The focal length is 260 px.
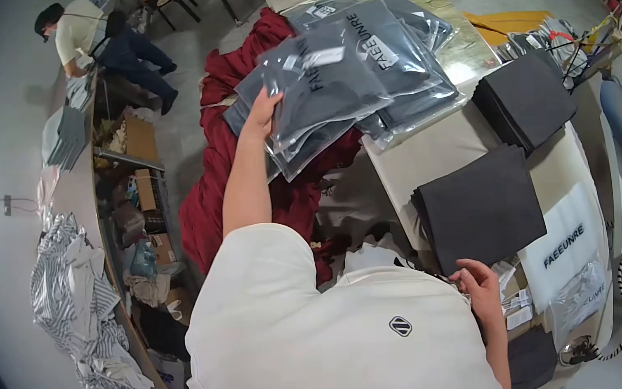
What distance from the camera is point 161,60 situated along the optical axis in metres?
1.810

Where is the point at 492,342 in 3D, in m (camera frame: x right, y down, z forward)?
(0.328, 0.287, 0.328)

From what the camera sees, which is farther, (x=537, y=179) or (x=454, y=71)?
(x=454, y=71)

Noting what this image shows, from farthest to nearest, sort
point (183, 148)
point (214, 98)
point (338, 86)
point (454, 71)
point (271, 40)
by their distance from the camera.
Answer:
point (183, 148)
point (214, 98)
point (271, 40)
point (454, 71)
point (338, 86)

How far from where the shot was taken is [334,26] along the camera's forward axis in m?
0.632

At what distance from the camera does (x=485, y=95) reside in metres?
0.571

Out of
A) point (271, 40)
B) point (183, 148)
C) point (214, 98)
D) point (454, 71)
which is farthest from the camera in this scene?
point (183, 148)

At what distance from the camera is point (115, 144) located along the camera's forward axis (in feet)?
5.259

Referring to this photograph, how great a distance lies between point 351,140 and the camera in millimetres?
768

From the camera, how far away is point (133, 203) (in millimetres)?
1557

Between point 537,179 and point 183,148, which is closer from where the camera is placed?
point 537,179

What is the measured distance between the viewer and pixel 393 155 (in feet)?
2.352

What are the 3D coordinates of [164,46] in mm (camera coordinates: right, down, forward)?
(-1311, -1231, 1653)

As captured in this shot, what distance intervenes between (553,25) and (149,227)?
311.0cm

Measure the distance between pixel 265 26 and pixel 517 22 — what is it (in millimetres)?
2051

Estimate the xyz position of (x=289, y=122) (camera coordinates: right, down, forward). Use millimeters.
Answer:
(-48, -157, 541)

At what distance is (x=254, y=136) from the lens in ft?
1.799

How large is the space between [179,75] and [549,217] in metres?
2.612

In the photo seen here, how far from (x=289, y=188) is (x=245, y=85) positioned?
365mm

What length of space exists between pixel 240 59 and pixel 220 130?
299mm

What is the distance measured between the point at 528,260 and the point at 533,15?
227.3 centimetres

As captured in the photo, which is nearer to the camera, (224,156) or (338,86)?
(338,86)

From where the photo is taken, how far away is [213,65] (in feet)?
2.976
